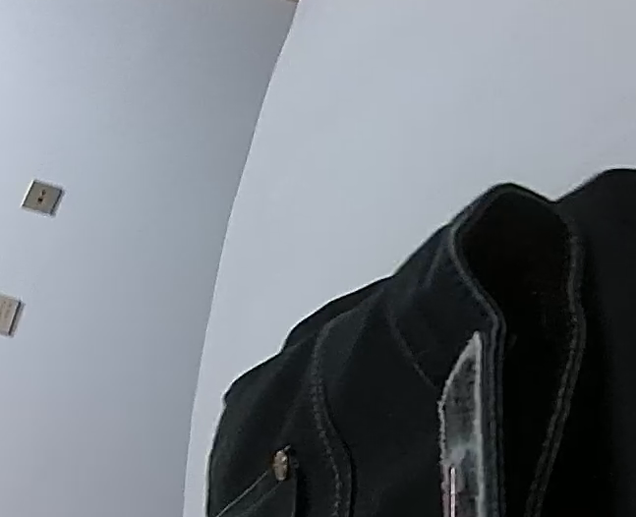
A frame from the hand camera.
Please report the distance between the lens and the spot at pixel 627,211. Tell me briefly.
The distance between the lens and the spot at pixel 627,211 is 15 centimeters.
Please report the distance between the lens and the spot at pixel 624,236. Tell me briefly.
The distance between the lens and the spot at pixel 624,236 is 14 centimeters.
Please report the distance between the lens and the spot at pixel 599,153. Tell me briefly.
The distance between the lens and the spot at pixel 599,153 is 18 centimeters.
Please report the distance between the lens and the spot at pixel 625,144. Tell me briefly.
The distance between the lens and the spot at pixel 625,144 is 17 centimeters.
